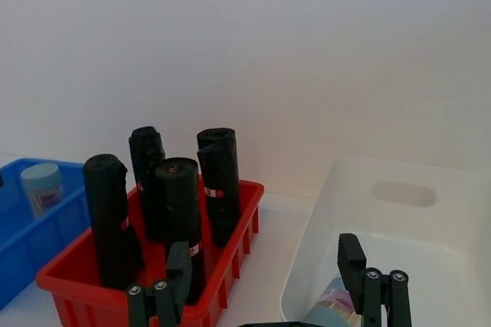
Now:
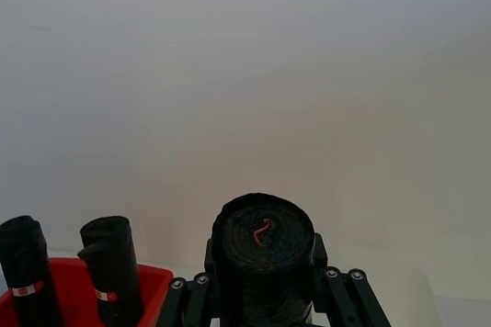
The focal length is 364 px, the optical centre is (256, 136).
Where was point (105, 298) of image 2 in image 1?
[213, 194]
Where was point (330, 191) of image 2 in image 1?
[404, 121]
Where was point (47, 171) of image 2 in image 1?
[149, 104]
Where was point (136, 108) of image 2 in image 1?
[230, 46]
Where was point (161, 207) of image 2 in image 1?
[247, 136]
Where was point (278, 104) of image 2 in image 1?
[360, 39]
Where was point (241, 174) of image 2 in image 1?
[322, 105]
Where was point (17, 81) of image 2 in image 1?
[129, 23]
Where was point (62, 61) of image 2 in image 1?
[168, 4]
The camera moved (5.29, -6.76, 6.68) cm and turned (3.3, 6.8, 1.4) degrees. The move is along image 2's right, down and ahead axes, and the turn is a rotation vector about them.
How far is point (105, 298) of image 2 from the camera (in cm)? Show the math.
Same point in image 1: (213, 194)
Lens distortion: small
With the camera's turn undone = (213, 194) rotated by (-3.3, -6.8, -1.4) degrees = (169, 219)
Parallax in y = 219 - 298 = -79 px
Pixels from centre = 219 - 136 = 83 px
Depth = (focal length · move down - pixels from centre · move ahead) / parallax = (364 · (-6.76) - 83 · 6.68) / (-79) = (-2460.64 - 554.44) / (-79) = -3015.08 / (-79) = 38.2 cm
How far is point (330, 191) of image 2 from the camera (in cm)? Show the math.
Same point in image 1: (404, 121)
Lens distortion: small
With the camera's turn undone = (404, 121) rotated by (-3.3, -6.8, -1.4) degrees = (356, 139)
Parallax in y = 139 - 191 = -52 px
Pixels from centre = 139 - 136 = 3 px
Depth = (focal length · move down - pixels from centre · move ahead) / parallax = (364 · (-6.76) - 3 · 6.68) / (-52) = (-2460.64 - 20.04) / (-52) = -2480.68 / (-52) = 47.7 cm
